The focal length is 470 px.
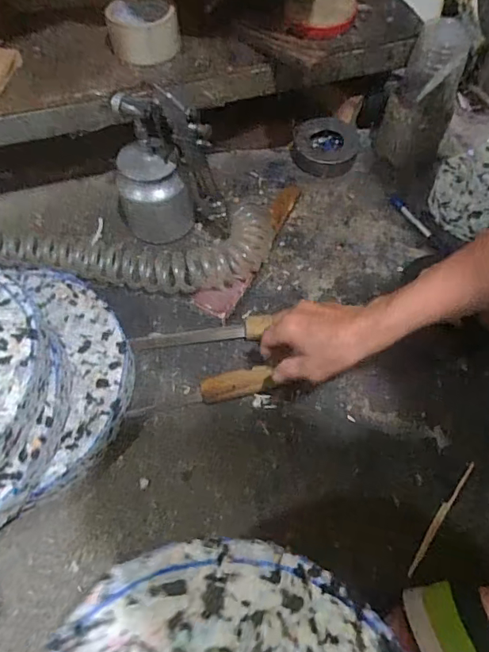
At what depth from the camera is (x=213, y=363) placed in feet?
2.022

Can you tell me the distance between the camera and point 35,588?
49.4 centimetres

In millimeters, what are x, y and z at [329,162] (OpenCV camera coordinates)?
(137, -264, 756)

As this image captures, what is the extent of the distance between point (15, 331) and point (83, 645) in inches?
11.99

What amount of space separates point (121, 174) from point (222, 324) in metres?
0.239

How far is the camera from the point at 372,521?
1.670 feet

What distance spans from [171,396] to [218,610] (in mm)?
283

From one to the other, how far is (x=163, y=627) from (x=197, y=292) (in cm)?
40.3

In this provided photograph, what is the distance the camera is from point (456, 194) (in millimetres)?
706

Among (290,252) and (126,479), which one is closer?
(126,479)

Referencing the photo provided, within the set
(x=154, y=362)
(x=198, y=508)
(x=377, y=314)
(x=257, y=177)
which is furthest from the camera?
(x=257, y=177)

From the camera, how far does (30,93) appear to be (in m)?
0.619

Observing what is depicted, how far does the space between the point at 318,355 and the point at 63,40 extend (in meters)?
0.597

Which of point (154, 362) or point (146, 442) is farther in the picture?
point (154, 362)

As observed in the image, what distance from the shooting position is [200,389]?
0.591 m

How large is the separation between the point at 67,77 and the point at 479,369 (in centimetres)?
67.3

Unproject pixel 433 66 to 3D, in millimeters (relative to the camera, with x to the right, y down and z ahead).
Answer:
(264, -361, 649)

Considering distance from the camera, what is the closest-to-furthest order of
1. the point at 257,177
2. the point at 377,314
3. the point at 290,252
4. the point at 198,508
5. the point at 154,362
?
the point at 377,314, the point at 198,508, the point at 154,362, the point at 290,252, the point at 257,177

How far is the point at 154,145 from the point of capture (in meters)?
0.643

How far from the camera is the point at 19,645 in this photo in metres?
0.467

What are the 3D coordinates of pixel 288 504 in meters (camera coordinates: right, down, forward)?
(0.050, 0.199, 0.522)

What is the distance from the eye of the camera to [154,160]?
2.073 ft

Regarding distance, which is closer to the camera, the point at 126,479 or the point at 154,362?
the point at 126,479
